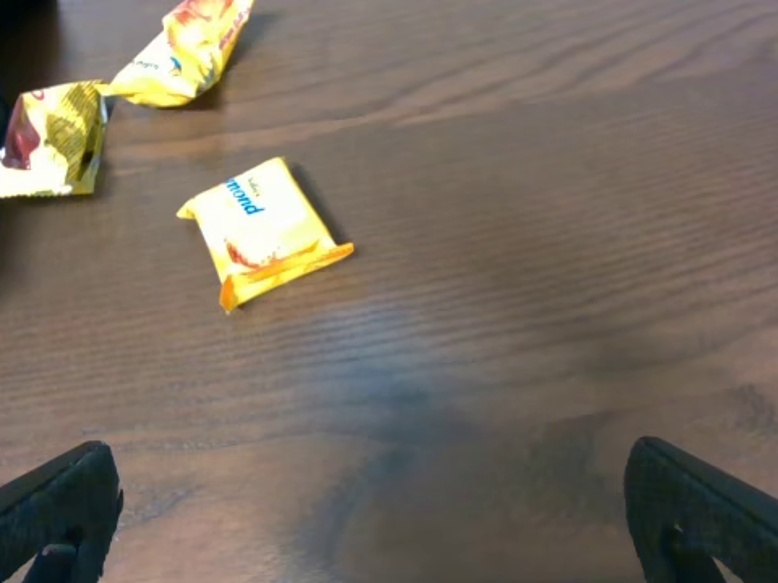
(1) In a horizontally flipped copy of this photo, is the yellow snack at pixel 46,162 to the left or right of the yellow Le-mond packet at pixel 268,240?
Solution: right
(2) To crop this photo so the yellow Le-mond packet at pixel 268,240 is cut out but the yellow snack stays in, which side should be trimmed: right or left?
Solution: right
